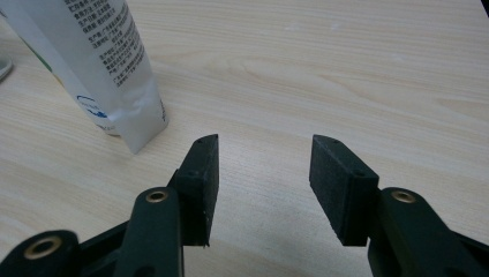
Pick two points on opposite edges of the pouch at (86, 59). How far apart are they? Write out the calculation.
Real span ~ 4.9 cm
Endpoints: (61, 82), (133, 20)
Span in the image = sqrt((133 - 61)**2 + (82 - 20)**2) = 95 px
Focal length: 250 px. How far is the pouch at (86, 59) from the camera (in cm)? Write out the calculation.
Distance = focal length * real span / span in the image = 250 * 4.9 / 95 = 12.9 cm
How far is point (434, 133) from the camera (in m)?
0.16
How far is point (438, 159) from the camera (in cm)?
15.1
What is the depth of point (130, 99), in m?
0.14
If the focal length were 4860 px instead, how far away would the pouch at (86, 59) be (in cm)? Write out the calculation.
Distance = focal length * real span / span in the image = 4860 * 4.9 / 95 = 250.7 cm
